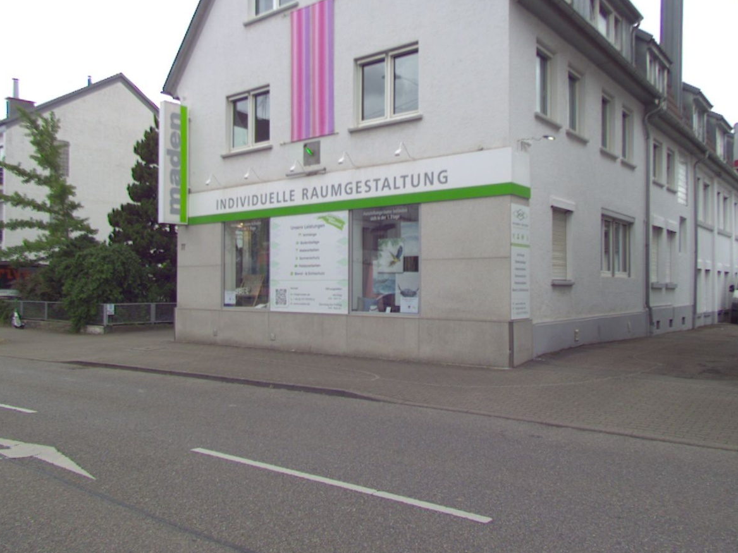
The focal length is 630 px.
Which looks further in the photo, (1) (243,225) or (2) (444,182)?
(1) (243,225)

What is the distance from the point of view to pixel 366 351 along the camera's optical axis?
12914mm

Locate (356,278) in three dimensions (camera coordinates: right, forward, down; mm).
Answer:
(-272, 13505, 36)

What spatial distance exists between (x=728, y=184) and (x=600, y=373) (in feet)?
76.8

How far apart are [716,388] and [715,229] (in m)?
20.6

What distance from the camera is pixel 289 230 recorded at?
14332mm

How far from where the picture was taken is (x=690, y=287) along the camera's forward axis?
2301 cm

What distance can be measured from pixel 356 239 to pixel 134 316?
35.5ft

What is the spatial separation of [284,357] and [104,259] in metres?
9.90

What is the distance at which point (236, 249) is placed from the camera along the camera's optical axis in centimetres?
1630

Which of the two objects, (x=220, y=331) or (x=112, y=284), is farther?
(x=112, y=284)

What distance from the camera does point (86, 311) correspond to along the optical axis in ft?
64.9

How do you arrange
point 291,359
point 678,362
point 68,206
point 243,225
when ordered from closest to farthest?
point 678,362, point 291,359, point 243,225, point 68,206

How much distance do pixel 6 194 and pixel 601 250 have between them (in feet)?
89.6

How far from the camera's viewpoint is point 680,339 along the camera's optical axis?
1828 centimetres

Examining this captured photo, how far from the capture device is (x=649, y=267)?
18241mm

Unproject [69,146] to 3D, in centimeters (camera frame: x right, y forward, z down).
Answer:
(-1550, 3202, -655)

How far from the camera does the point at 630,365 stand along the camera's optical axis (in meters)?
11.2

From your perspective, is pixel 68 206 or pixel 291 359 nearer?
pixel 291 359

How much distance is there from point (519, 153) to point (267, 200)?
20.0ft

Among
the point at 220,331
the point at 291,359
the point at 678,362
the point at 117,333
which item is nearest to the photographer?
the point at 678,362

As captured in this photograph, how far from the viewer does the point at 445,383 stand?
10022 millimetres

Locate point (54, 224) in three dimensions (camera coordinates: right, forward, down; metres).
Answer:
(-15.98, 31.39, -2.55)
